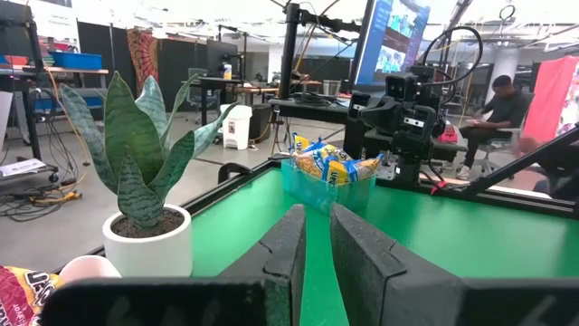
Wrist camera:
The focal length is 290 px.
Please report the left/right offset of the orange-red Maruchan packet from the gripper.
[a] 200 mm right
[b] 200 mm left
b
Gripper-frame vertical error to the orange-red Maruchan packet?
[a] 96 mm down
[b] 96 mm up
a
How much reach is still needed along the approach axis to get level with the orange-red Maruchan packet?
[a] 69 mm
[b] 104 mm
a
